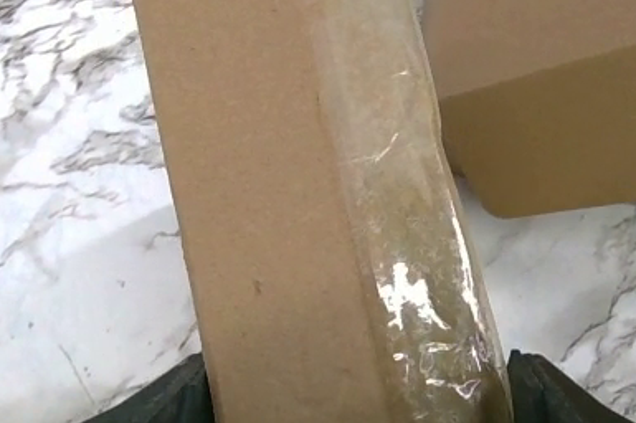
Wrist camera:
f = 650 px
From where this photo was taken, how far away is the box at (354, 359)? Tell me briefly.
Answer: 5.1in or so.
